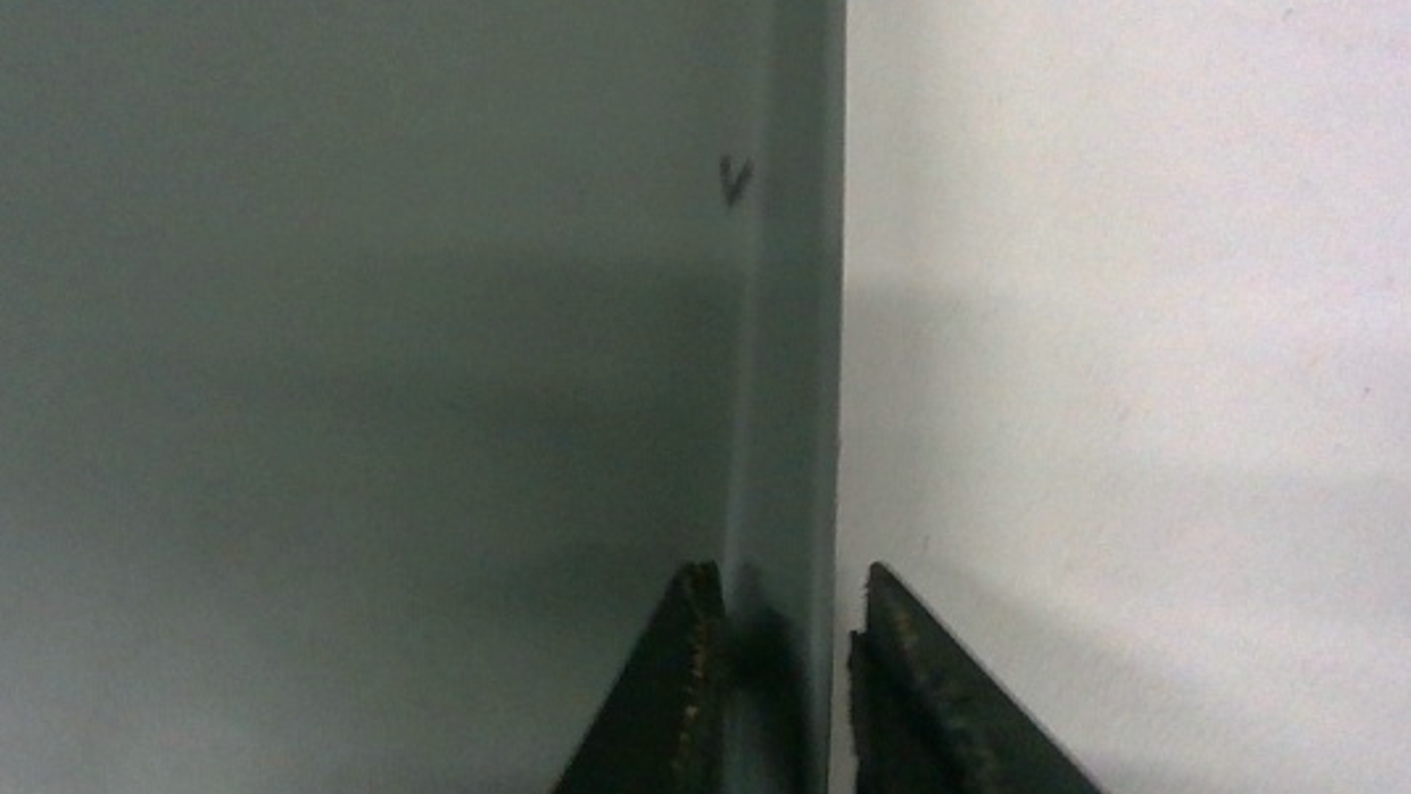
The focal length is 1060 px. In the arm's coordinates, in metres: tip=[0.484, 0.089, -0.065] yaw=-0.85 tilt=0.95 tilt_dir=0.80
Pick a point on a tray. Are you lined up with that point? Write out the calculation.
Tray: at (325, 98)
Spot straight below the gripper: (773, 606)
Offset right in the image ≈ -0.055 m
Offset up in the image ≈ 0.064 m
Image right, in the arm's axes = (cos(yaw), sin(yaw)) = (cos(-0.85), sin(-0.85)) = (0.660, -0.751)
Image up, in the arm's axes = (-sin(yaw), cos(yaw)) = (0.751, 0.660)
Move = offset right × image right + offset up × image up = -0.055 × (0.660, -0.751) + 0.064 × (0.751, 0.660) = (0.012, 0.084) m
Goal = tip + move = (0.484, 0.089) + (0.012, 0.084) = (0.496, 0.173) m
Distance to move = √(0.012² + 0.084²) = 0.085 m
Lined up (within 0.02 m)? 0.085 ≥ 0.02, so no
